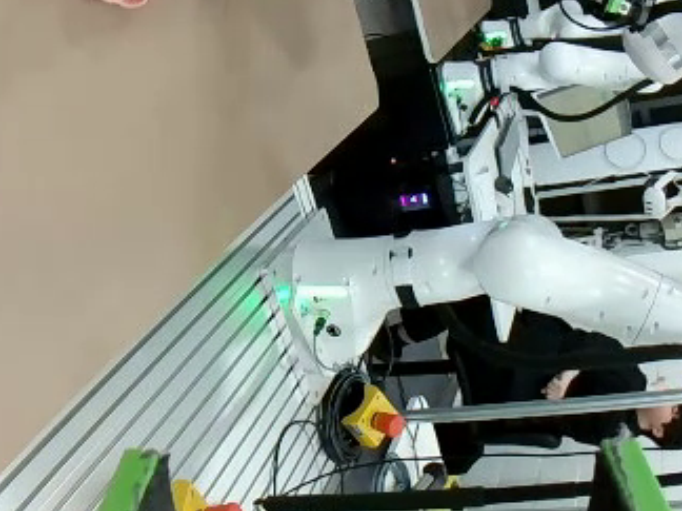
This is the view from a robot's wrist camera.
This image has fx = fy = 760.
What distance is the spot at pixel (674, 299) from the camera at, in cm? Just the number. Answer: 88.0
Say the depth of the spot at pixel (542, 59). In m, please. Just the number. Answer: 2.049
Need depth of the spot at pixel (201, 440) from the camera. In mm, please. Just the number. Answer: 891
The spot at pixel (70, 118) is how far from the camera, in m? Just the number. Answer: 0.551
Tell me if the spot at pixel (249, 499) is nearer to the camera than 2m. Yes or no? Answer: Yes.
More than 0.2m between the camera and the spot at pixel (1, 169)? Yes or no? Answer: Yes.
